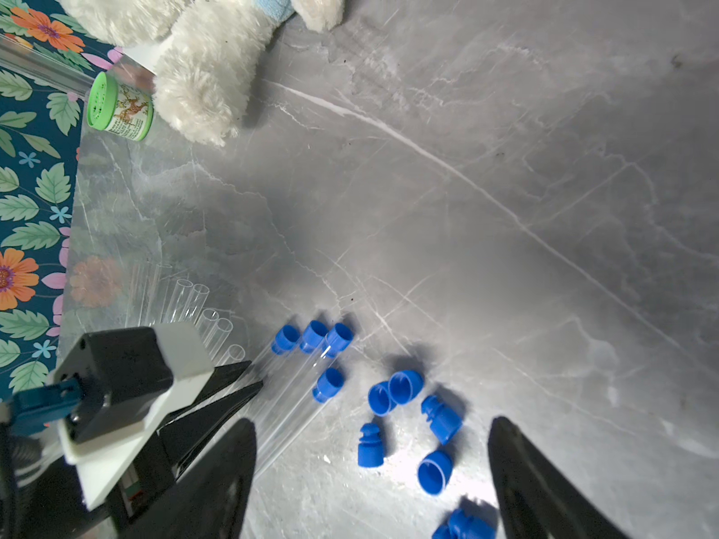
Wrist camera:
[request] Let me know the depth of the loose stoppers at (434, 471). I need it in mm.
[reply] ~159 mm
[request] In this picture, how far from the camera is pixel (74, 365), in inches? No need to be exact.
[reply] ~6 in
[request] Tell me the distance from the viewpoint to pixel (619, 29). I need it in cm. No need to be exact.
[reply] ~14 cm
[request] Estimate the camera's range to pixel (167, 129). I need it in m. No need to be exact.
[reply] ~0.40 m
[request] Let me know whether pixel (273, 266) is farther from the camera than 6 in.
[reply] yep
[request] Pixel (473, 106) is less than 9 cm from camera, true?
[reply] nope
